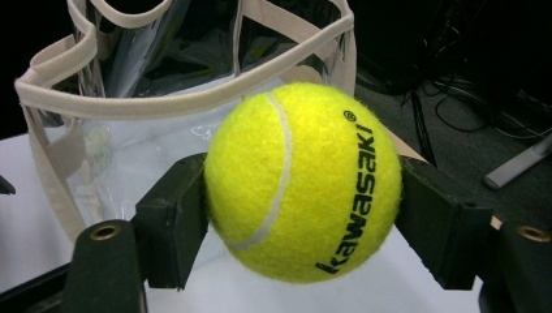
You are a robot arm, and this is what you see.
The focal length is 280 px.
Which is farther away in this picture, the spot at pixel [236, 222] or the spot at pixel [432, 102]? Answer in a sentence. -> When the spot at pixel [236, 222] and the spot at pixel [432, 102] are compared by camera distance, the farther is the spot at pixel [432, 102].
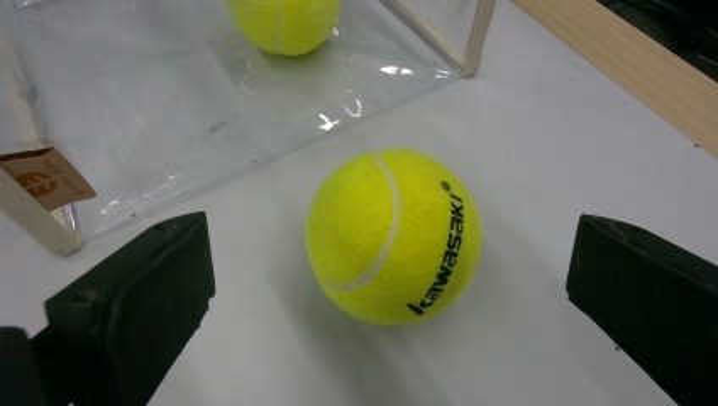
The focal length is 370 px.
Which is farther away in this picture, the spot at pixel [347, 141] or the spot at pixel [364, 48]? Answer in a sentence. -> When the spot at pixel [347, 141] and the spot at pixel [364, 48] are compared by camera distance, the farther is the spot at pixel [364, 48].
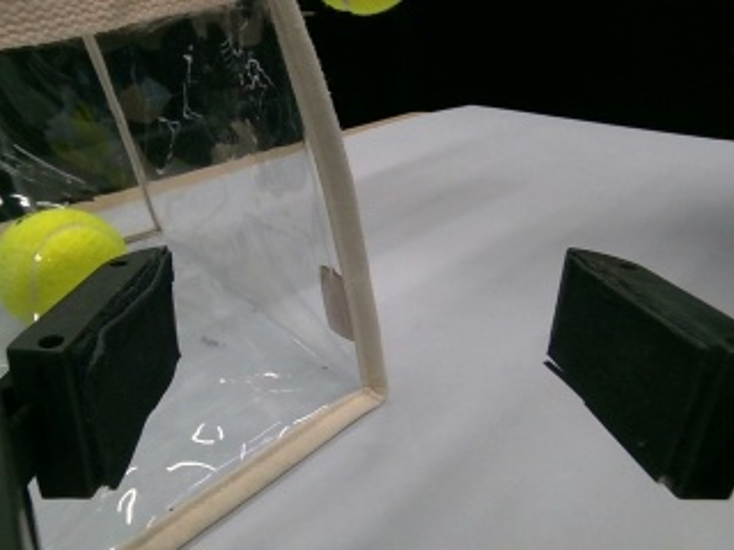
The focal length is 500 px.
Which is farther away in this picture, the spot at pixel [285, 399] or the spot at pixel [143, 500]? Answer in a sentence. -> When the spot at pixel [285, 399] and the spot at pixel [143, 500] are compared by camera distance, the farther is the spot at pixel [285, 399].
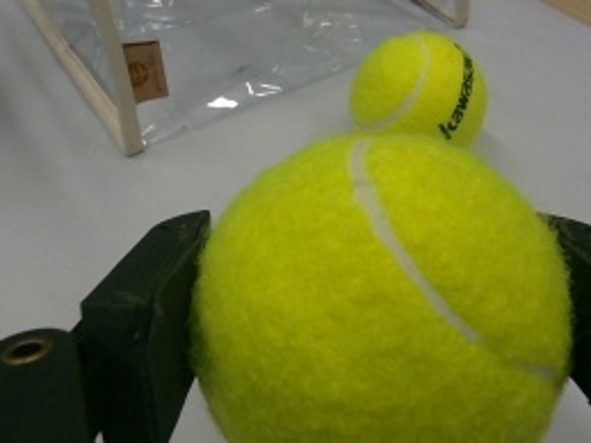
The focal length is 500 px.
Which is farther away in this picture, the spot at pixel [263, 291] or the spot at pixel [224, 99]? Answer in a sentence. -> When the spot at pixel [263, 291] and the spot at pixel [224, 99] are compared by camera distance, the farther is the spot at pixel [224, 99].
